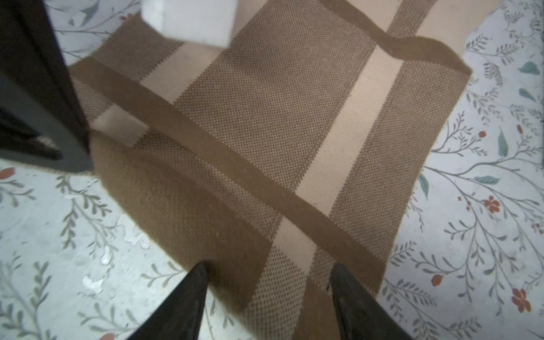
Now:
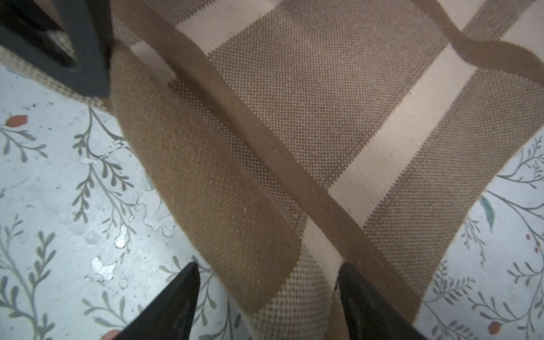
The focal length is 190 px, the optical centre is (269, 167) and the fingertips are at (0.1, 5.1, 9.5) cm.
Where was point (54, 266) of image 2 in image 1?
[51, 289]
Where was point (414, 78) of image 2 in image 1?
[352, 82]
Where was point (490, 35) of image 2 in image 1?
[408, 32]
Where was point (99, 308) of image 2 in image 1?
[92, 318]
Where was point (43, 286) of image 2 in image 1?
[44, 307]
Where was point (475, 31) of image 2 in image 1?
[397, 30]
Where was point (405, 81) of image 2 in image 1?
[344, 86]
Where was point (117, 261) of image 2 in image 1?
[104, 276]
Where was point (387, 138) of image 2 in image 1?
[337, 137]
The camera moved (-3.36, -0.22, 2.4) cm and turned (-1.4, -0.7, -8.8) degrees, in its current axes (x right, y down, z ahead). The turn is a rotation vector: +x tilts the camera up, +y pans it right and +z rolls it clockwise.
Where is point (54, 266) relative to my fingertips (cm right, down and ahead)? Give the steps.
Match in image 1: (51, 289)
Lens distortion: small, but non-square pixels can throw off triangulation
Depth by eye ≈ 10.7 cm
Right of the camera ≈ -12.1 cm
Down from the camera ≈ 5.2 cm
Offset = (right, down, depth) - fingertips = (-12.1, 5.2, 10.7) - (0.1, 5.1, 9.5) = (-12.2, 0.1, 1.2) cm
Between the fingers? no
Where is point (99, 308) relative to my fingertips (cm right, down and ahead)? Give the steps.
Match in image 1: (92, 318)
Lens distortion: small, but non-square pixels can throw off triangulation
Depth by eye ≈ 10.6 cm
Right of the camera ≈ -9.5 cm
Down from the camera ≈ 7.4 cm
Offset = (right, down, depth) - fingertips = (-9.5, 7.4, 10.6) - (0.1, 5.1, 9.5) = (-9.6, 2.3, 1.1) cm
Between the fingers? no
